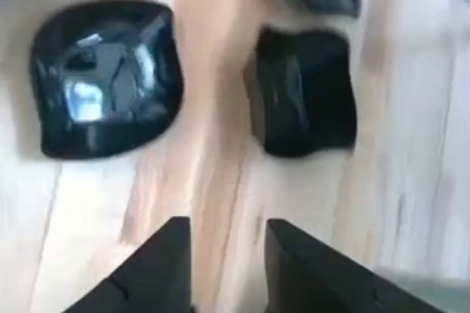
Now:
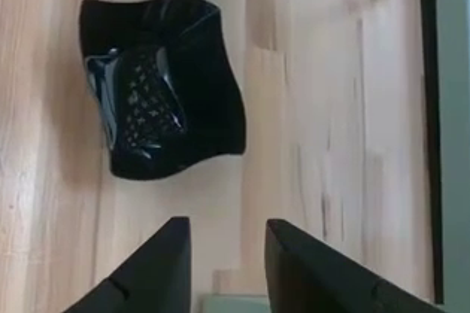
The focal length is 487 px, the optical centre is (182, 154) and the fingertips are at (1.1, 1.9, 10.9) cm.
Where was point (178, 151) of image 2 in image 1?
[302, 141]
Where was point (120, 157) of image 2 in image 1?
[265, 139]
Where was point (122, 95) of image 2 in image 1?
[271, 97]
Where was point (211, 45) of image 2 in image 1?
[339, 66]
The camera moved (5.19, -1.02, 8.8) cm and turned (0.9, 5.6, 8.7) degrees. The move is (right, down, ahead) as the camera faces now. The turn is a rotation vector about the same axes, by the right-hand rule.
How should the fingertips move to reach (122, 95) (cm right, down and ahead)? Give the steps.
Same point in image 1: (271, 97)
Lens distortion: small
With the camera's turn undone = (271, 97) rotated by (-0.9, -5.6, -8.7) degrees = (214, 96)
Parallax in x = 214 - 122 = 92 px
Pixels from centre = 214 - 182 = 32 px
Depth = (focal length * move right - pixels from centre * move ahead) / parallax = (487 * 5.19 - 32 * 8.8) / 92 = (2527.53 - 281.6) / 92 = 2245.93 / 92 = 24.4 cm
Right of the camera = (x - centre x) * depth / focal length = (122 - 182) * 24.4 / 487 = -3.0 cm
Down from the camera = (y - centre y) * depth / focal length = (95 - 154) * 24.4 / 487 = -3.0 cm
From the fingertips = (right, down, depth) - fingertips = (-3.0, -3.0, 24.4) - (1.1, 1.9, 10.9) = (-4.1, -4.9, 13.5) cm
Between the fingers? no
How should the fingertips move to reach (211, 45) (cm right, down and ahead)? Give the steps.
Same point in image 1: (339, 66)
Lens distortion: small
With the camera's turn undone = (339, 66) rotated by (-0.9, -5.6, -8.7) degrees = (274, 57)
Parallax in x = 274 - 211 = 63 px
Pixels from centre = 274 - 182 = 92 px
Depth = (focal length * move right - pixels from centre * move ahead) / parallax = (487 * 5.19 - 92 * 8.8) / 63 = (2527.53 - 809.6) / 63 = 1717.93 / 63 = 27.3 cm
Right of the camera = (x - centre x) * depth / focal length = (211 - 182) * 27.3 / 487 = 1.6 cm
Down from the camera = (y - centre y) * depth / focal length = (45 - 154) * 27.3 / 487 = -6.1 cm
From the fingertips = (right, down, depth) - fingertips = (1.6, -6.1, 27.3) - (1.1, 1.9, 10.9) = (0.5, -8.0, 16.4) cm
Between the fingers? no
